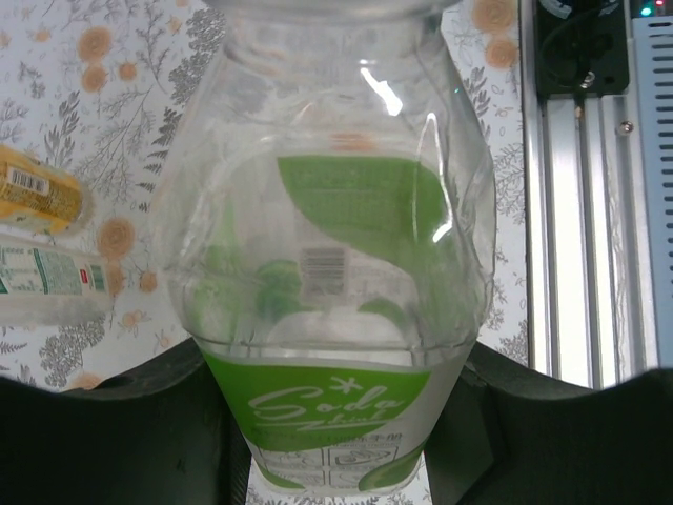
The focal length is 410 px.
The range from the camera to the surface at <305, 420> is 87 millimetres.
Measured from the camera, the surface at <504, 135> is 353 millimetres away.
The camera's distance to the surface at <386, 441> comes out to 92 millimetres.
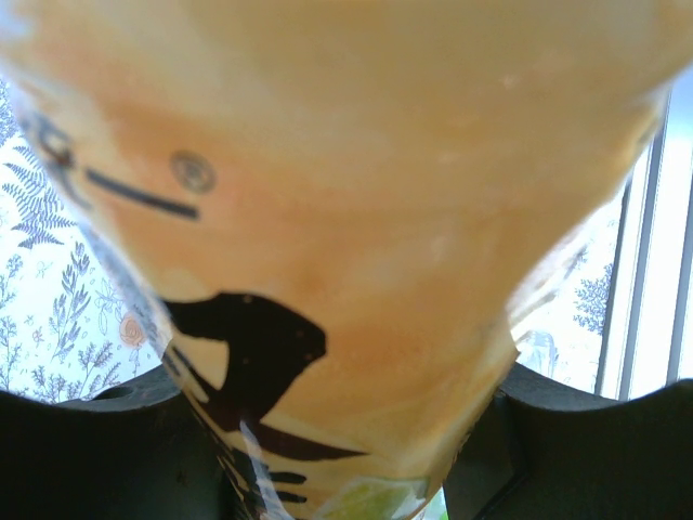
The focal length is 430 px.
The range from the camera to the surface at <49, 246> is 394 millimetres.
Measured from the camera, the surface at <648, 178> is 320 millimetres away.
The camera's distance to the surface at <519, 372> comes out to 88 millimetres.
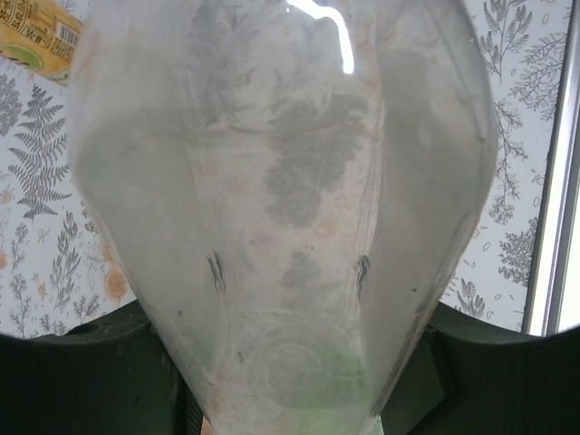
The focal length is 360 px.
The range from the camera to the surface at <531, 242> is 276 millimetres.
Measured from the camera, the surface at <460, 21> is 304 millimetres away.
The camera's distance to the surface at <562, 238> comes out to 271 millimetres.
